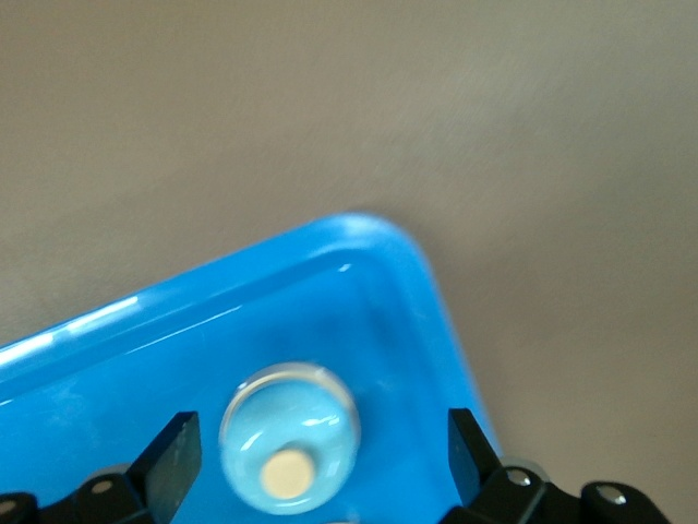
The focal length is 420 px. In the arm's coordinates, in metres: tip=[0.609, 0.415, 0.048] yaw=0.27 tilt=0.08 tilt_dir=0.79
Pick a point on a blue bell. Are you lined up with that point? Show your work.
Blue bell: at (289, 440)
Where the gripper would land: (323, 401)
Gap right in the picture ≈ -0.014 m
Gap up in the picture ≈ -0.012 m
Picture right, in the arm's axes = (cos(yaw), sin(yaw)) = (cos(0.27), sin(0.27)) = (0.964, 0.267)
Picture up, in the arm's axes = (-sin(yaw), cos(yaw)) = (-0.267, 0.964)
Move = gap right × picture right + gap up × picture up = -0.014 × (0.964, 0.267) + (-0.012) × (-0.267, 0.964) = (-0.010, -0.015) m
Target = tip + move = (0.609, 0.415) + (-0.010, -0.015) = (0.599, 0.400) m
Distance to move = √((-0.010)² + (-0.015)²) = 0.018 m
Lined up (within 0.02 m)? 0.018 < 0.02, so yes
